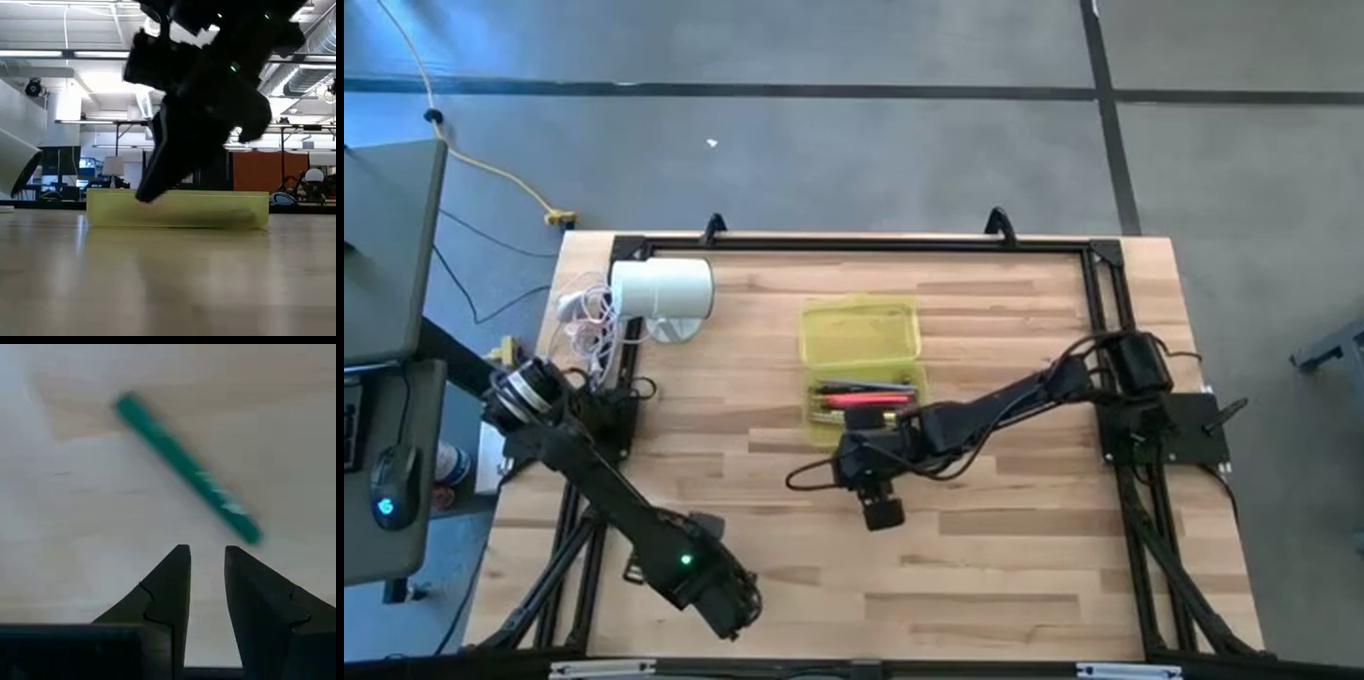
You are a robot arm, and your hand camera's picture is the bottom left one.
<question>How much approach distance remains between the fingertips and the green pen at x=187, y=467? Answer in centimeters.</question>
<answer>The green pen at x=187, y=467 is 1.9 centimeters ahead.</answer>
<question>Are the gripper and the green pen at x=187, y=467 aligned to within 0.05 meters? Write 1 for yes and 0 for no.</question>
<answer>1</answer>
